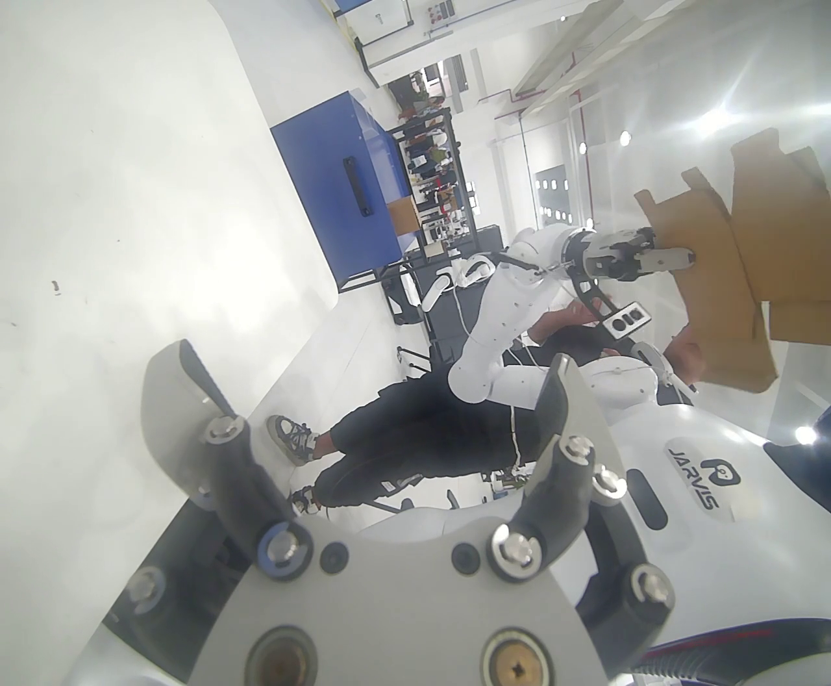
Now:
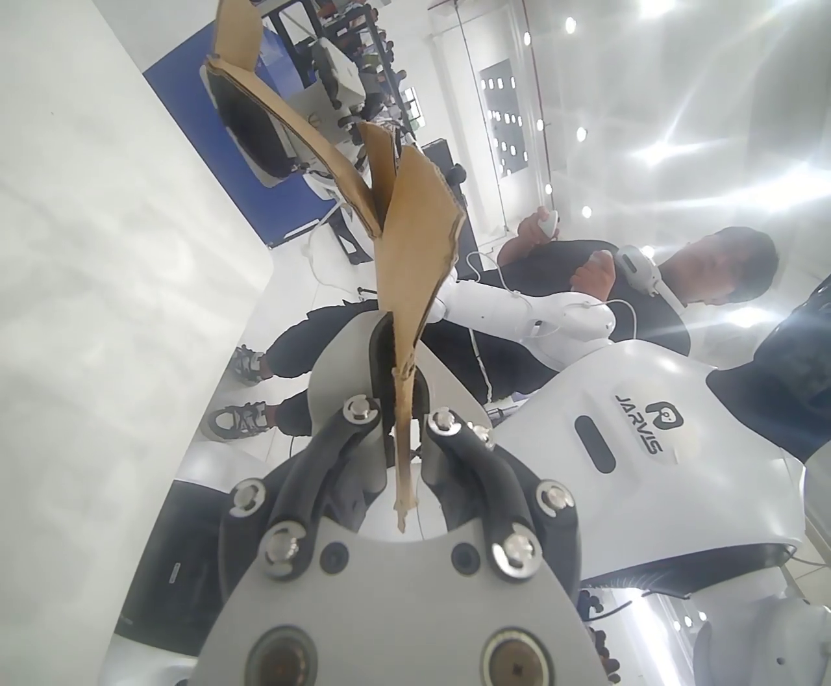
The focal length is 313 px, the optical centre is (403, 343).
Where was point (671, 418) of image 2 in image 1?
[728, 476]
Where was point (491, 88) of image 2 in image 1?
[545, 188]
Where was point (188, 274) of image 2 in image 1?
[272, 284]
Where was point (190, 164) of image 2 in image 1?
[290, 203]
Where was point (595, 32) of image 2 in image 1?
[649, 144]
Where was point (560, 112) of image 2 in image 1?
[610, 213]
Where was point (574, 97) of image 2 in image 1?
[625, 200]
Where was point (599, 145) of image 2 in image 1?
hidden
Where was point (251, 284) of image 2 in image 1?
[317, 307]
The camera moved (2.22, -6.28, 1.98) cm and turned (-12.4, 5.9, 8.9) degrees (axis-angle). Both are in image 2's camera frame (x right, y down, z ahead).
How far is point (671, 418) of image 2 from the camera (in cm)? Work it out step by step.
Same point in image 1: (728, 476)
Lens distortion: too large to triangulate
Depth by eye ≈ 31.6 cm
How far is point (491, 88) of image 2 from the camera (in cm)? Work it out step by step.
Same point in image 1: (545, 188)
Lens distortion: too large to triangulate
Depth by eye ≈ 576.3 cm
